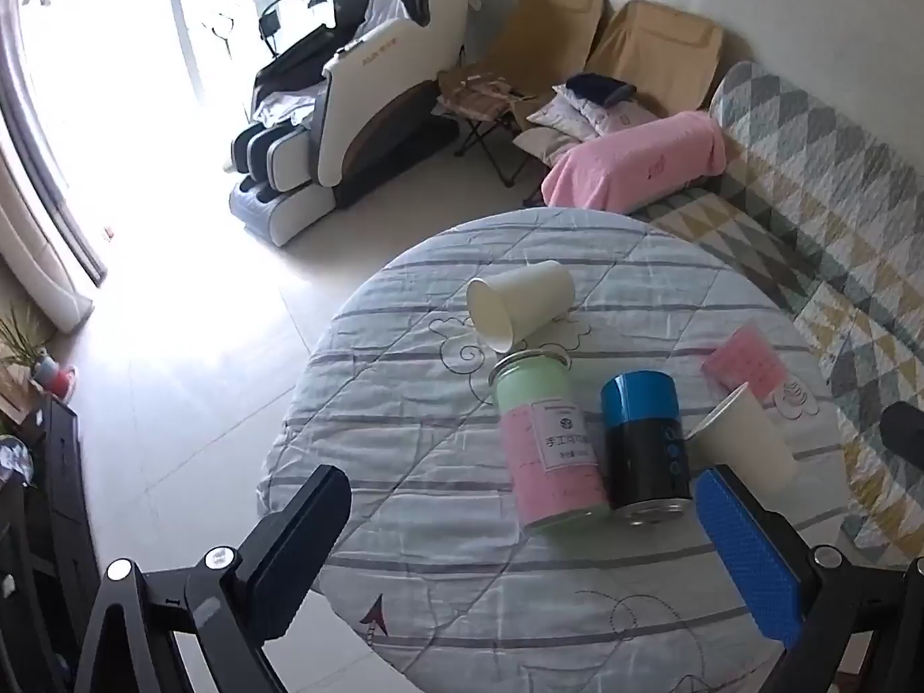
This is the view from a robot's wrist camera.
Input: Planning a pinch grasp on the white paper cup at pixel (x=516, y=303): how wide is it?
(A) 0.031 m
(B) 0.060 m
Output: (B)
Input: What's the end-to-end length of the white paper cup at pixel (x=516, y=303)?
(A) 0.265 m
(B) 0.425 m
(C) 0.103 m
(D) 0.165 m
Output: (C)
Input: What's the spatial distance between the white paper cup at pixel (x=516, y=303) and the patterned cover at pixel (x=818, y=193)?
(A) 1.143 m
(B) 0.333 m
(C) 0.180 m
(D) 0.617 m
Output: (A)
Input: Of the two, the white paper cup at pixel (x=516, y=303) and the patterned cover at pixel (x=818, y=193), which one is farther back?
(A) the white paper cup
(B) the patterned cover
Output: (B)
